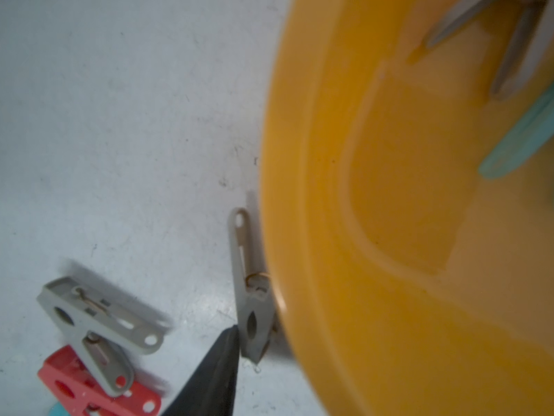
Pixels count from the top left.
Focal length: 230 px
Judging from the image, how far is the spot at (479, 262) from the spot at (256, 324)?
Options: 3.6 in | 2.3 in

3.6 in

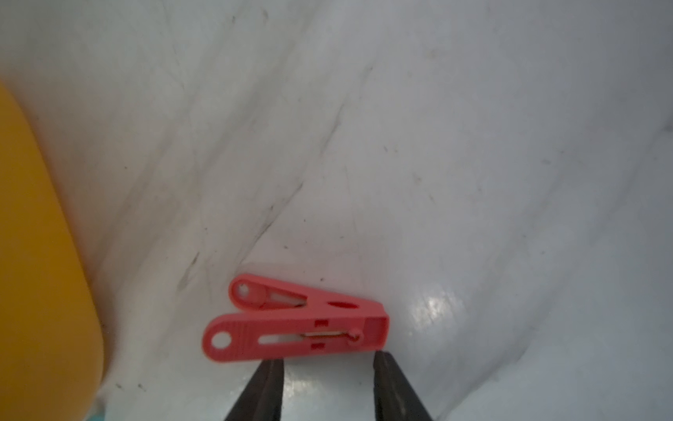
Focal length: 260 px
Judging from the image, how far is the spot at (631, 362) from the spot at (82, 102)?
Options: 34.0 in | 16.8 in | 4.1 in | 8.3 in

8.3 in

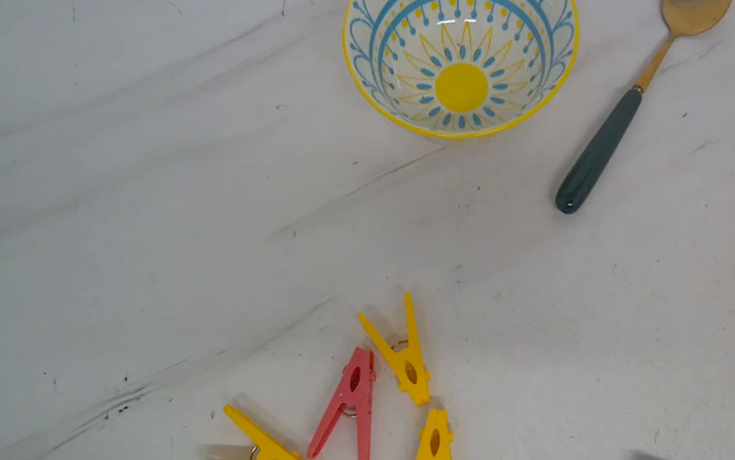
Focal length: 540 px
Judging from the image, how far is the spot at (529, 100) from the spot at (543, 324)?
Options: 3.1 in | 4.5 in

4.5 in

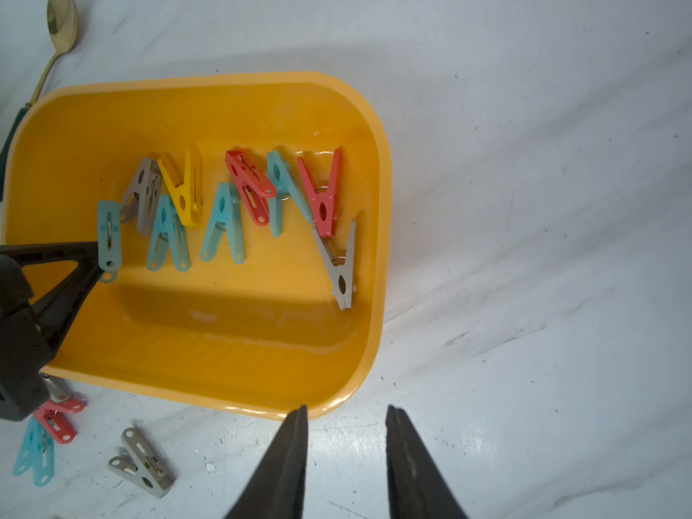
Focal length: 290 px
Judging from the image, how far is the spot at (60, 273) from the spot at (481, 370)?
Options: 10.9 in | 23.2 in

10.9 in

